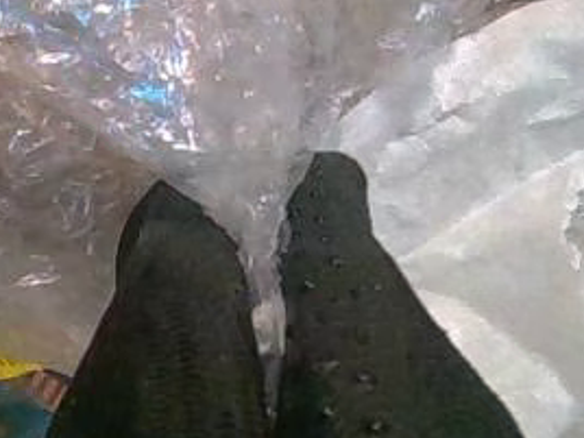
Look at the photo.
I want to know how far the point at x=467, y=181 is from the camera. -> 12.1 centimeters
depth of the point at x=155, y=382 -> 6.4 centimeters
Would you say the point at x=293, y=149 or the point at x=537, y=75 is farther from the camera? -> the point at x=537, y=75
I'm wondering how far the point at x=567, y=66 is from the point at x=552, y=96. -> 0.5 centimeters
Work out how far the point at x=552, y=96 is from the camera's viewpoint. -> 12.6 centimeters
